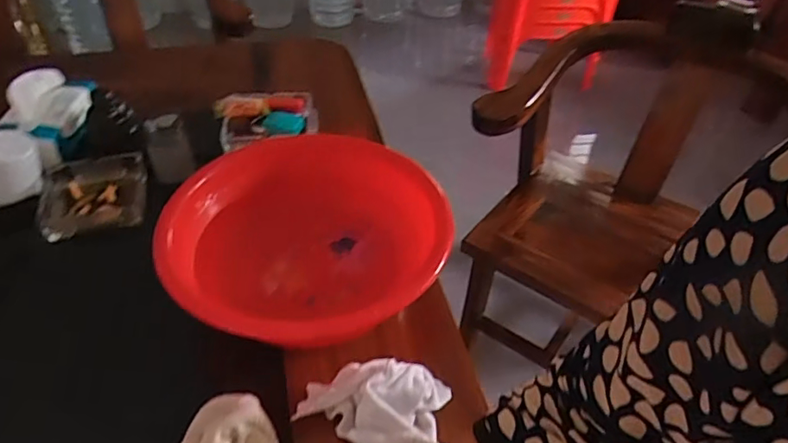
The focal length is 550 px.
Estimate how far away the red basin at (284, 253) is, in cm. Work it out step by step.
Edges: (151, 242), (454, 240)
Actual span ≈ 33.1 cm
Span in the image = √((454 - 151)² + (242 - 240)²) = 303 px
Depth = focal length × actual span / span in the image = 550 × 33.1 / 303 = 60.1 cm
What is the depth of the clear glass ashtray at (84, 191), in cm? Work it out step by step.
Edges: (37, 207), (147, 184)
Actual span ≈ 14.7 cm
Span in the image = √((147 - 37)² + (207 - 184)²) = 112 px
Depth = focal length × actual span / span in the image = 550 × 14.7 / 112 = 72.2 cm
